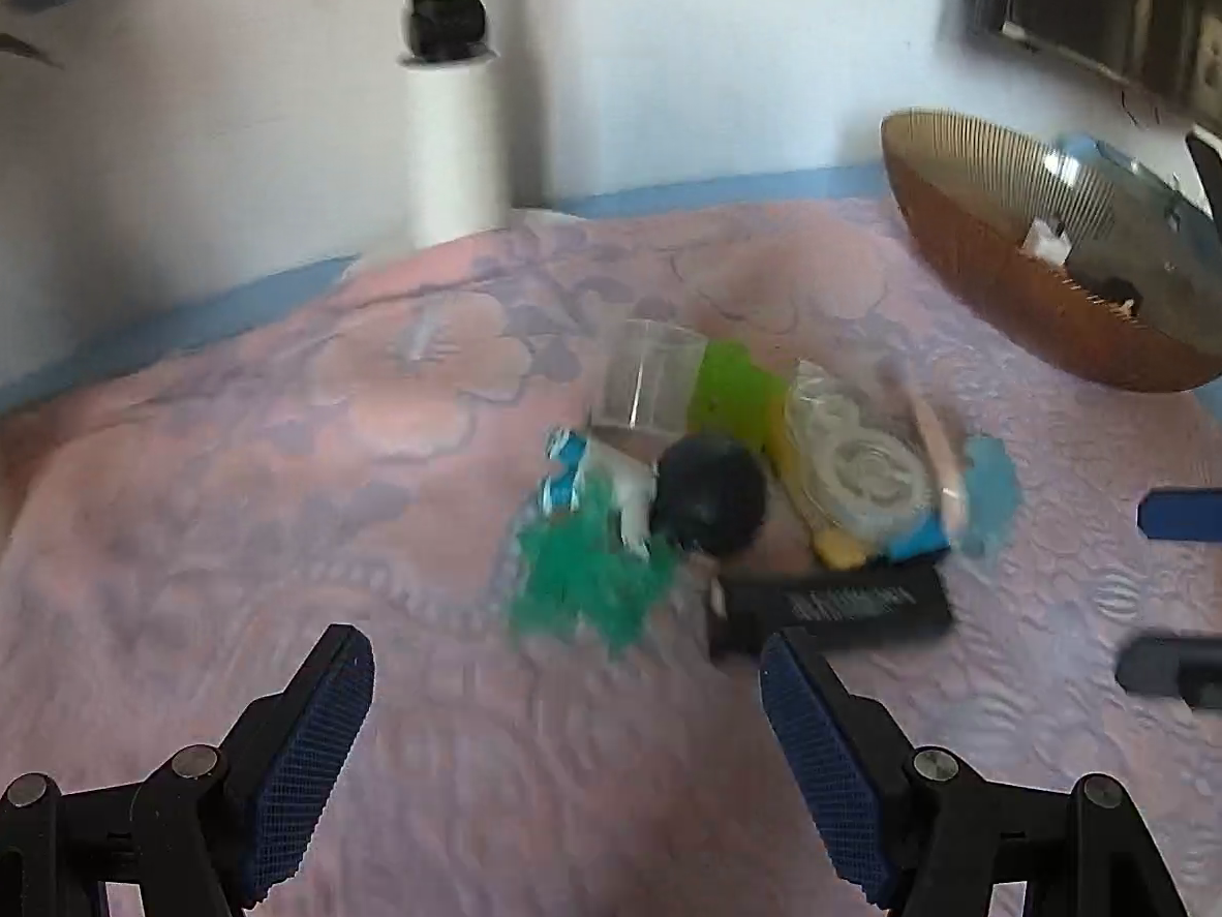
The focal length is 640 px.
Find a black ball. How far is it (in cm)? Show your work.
Location: (711, 493)
Edge pixels: (657, 487), (766, 501)
Size in pixels = √((766 − 657)² + (501 − 487)²) = 110 px
Physical size ≈ 3.3 cm
Distance from the camera = focal length × physical size ÷ size in pixels = 640 × 3.3 ÷ 110 = 19.2 cm
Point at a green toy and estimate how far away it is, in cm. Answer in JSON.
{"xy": [585, 579], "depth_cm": 18.2}
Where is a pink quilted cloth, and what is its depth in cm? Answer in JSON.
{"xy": [208, 563], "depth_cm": 19.5}
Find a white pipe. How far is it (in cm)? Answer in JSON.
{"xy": [451, 16], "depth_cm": 20.5}
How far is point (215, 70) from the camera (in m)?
0.237
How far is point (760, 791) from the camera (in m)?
0.151
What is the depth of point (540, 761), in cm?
15.8
